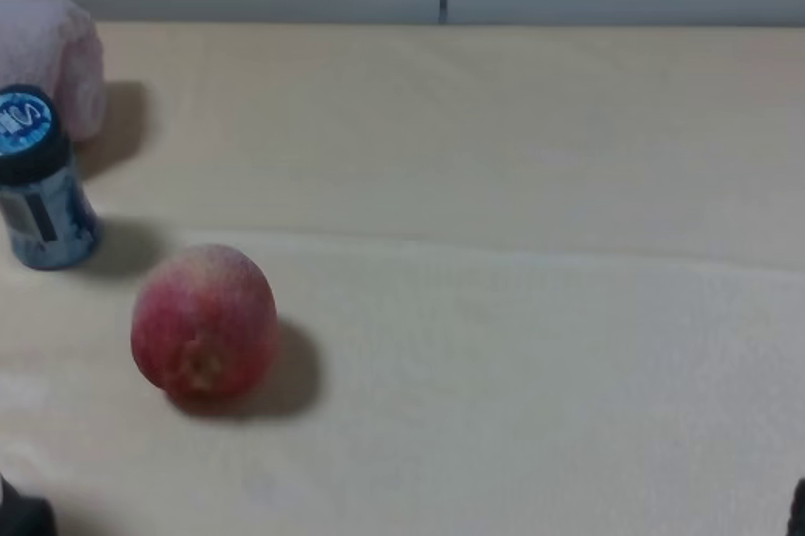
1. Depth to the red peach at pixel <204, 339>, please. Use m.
approximately 0.419 m
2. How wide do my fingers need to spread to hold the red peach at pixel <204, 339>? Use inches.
approximately 2.6 in
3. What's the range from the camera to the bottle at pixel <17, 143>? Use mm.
approximately 461 mm
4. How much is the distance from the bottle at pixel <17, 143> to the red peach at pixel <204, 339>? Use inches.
approximately 5.6 in
